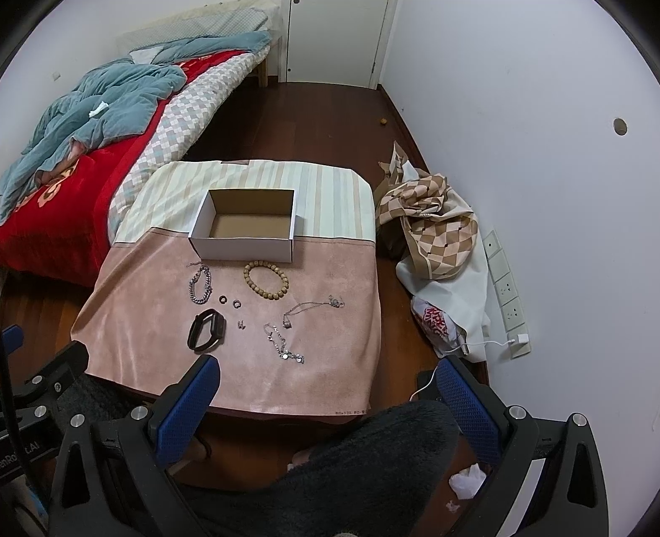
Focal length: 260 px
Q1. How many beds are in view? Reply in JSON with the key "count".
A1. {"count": 1}

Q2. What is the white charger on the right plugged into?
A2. The white charger is plugged into the row of sockets on the wall.

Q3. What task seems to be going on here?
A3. Someone seems to be sorting jewellery and a wristband, probably to put them away in the open box.

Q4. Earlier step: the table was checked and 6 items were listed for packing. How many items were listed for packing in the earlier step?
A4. In the earlier step, 6 items were listed for packing.

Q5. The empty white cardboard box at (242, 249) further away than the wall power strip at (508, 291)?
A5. No

